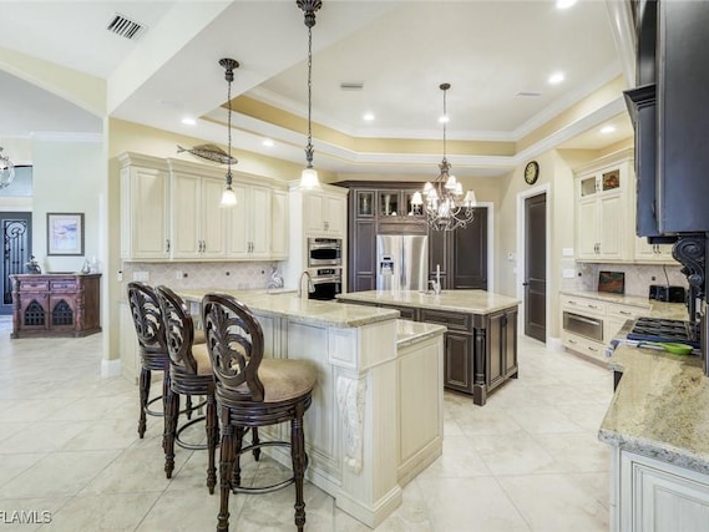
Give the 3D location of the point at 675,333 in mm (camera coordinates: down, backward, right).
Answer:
(379, -2045, 1813)

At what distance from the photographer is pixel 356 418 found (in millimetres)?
1778

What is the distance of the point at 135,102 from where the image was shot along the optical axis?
369cm

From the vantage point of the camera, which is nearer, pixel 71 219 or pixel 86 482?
pixel 86 482

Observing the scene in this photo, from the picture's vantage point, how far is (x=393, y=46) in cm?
343

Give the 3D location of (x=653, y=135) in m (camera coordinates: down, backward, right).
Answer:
(-0.55, -1.53, 1.26)

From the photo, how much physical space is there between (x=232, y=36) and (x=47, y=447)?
10.2 ft

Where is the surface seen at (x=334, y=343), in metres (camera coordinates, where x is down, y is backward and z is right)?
(0.39, -1.86, -0.10)

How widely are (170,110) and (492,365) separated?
4.09m

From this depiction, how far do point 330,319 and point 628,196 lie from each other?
165 inches

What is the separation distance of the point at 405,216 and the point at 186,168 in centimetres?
345

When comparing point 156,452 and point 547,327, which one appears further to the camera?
point 547,327

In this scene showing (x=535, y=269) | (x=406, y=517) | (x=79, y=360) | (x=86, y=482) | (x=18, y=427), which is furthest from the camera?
(x=535, y=269)

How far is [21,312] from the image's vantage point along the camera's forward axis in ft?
20.1

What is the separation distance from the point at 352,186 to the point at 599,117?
3.57 meters

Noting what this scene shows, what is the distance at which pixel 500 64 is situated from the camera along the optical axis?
148 inches

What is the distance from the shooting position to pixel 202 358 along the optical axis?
221 centimetres

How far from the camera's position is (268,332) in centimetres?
240

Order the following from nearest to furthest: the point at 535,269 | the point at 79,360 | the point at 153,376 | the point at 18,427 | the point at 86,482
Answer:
1. the point at 86,482
2. the point at 18,427
3. the point at 153,376
4. the point at 79,360
5. the point at 535,269

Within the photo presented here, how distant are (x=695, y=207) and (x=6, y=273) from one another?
11.7 metres

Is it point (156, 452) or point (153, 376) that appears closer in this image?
point (156, 452)

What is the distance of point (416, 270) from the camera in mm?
6259

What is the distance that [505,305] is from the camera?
3.58 metres
